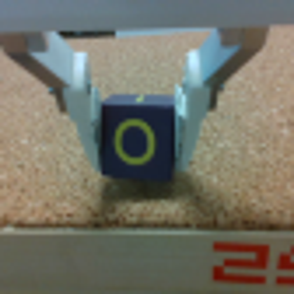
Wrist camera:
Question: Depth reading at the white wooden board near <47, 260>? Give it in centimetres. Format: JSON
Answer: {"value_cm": 18.0}

